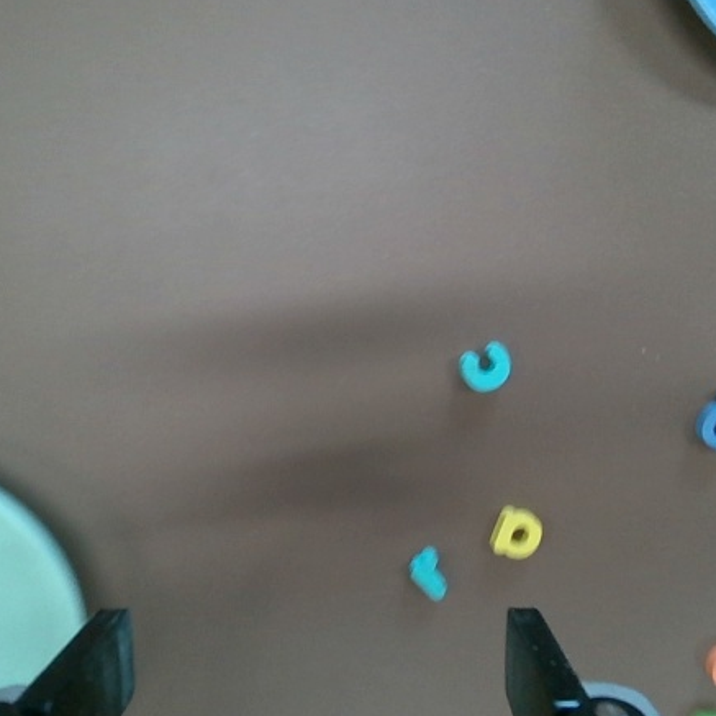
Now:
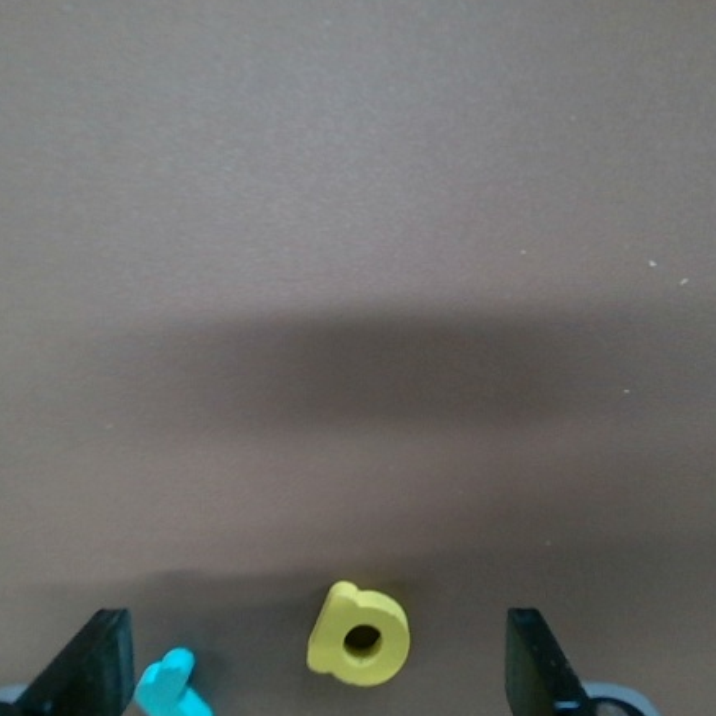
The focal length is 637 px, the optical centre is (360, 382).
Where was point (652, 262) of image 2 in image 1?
[643, 349]
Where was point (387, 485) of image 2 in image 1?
[526, 460]
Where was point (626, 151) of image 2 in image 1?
[630, 302]
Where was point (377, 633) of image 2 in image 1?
[525, 532]
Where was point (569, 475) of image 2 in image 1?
[609, 449]
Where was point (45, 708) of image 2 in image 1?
on the gripper
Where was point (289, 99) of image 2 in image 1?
[482, 289]
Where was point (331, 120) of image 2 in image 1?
[501, 297]
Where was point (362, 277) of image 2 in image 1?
[515, 366]
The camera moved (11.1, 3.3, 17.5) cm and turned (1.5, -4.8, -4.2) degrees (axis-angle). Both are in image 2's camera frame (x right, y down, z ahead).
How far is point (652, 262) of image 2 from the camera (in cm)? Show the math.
Same point in image 1: (643, 349)
Lens distortion: small
With the camera's turn undone = (643, 349) rotated by (-1.5, 4.8, 4.2) degrees = (710, 388)
Shift in y = 388 - 262 = 126 px
Pixels from centre = 388 - 382 = 6 px
Depth = (focal length * move down - pixels from centre * move ahead) / shift = (637 * 3.3 - 6 * 17.5) / 126 = (2102.1 - 105) / 126 = 1997.1 / 126 = 15.8 cm
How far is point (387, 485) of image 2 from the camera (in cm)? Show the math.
Same point in image 1: (526, 460)
Lens distortion: small
With the camera's turn undone = (526, 460) rotated by (-1.5, 4.8, 4.2) degrees = (578, 494)
Shift in x = 578 - 387 = 191 px
Pixels from centre = 578 - 360 = 218 px
Depth = (focal length * move right - pixels from centre * move ahead) / shift = (637 * 11.1 - 218 * 17.5) / 191 = (7070.7 - 3815) / 191 = 3255.7 / 191 = 17.0 cm
